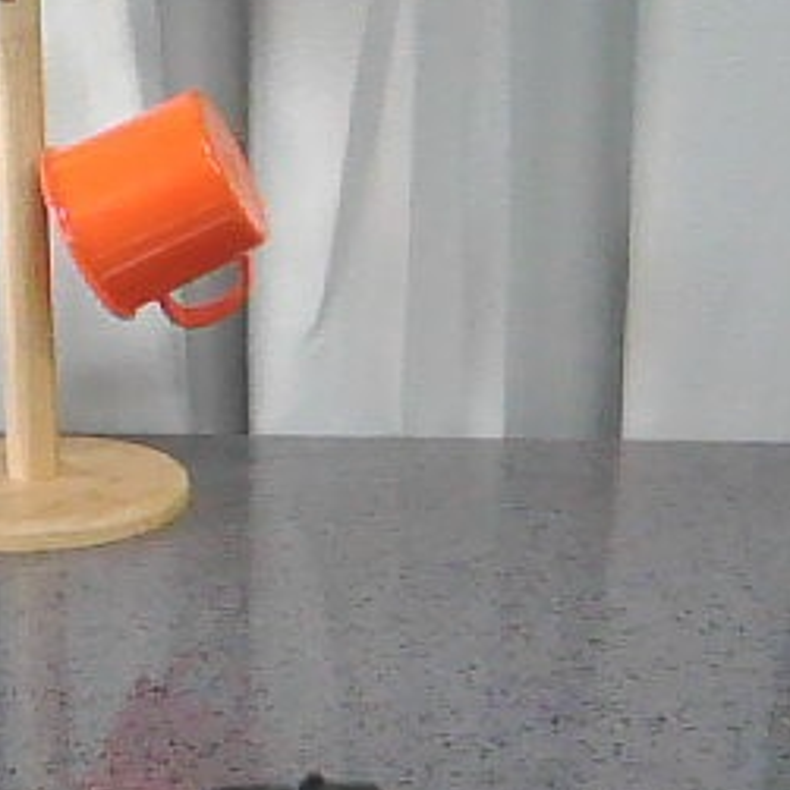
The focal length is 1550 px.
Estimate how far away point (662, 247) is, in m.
0.735
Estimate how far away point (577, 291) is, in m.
0.766
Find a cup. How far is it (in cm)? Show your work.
Location: (155, 199)
Edge pixels: (77, 261), (253, 184)
Size in pixels = √((253 - 77)² + (261 - 184)²) = 192 px
Physical size ≈ 7.9 cm
Distance = focal length × physical size / size in pixels = 1550 × 7.9 / 192 = 63.8 cm
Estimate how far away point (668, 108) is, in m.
0.713
